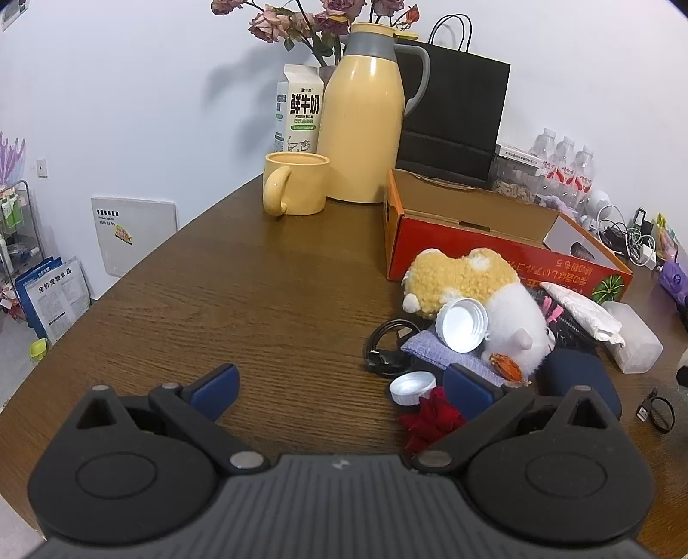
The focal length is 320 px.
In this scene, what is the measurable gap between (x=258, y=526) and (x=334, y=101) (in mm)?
525

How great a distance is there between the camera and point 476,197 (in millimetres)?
480

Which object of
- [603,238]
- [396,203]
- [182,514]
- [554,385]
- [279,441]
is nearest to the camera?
[182,514]

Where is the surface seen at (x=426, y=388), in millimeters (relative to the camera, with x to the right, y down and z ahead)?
(52, 62, 186)

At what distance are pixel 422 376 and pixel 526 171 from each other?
564mm

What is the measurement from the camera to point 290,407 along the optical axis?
0.189 metres

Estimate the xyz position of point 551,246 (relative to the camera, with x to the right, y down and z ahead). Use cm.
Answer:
(37.3, -7.3, 48.1)

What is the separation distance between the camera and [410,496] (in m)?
0.048

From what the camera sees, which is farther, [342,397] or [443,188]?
[443,188]

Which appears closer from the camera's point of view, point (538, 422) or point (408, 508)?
point (408, 508)

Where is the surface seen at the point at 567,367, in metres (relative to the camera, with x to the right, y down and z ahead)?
(0.177, 0.063, 0.201)

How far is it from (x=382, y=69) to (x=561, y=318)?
1.424 ft

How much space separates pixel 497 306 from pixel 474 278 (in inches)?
1.18

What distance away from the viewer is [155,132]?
751 mm

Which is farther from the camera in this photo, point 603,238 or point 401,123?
point 603,238

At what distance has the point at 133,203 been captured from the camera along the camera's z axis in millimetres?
872

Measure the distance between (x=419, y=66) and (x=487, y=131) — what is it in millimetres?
190

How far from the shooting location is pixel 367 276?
33.0 cm

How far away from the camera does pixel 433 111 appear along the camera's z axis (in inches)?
21.95

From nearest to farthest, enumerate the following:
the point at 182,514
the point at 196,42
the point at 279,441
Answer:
1. the point at 182,514
2. the point at 279,441
3. the point at 196,42

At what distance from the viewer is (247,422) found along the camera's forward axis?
17.4cm

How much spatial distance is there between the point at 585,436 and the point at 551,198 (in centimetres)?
63.2

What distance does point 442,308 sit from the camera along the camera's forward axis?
0.758 ft
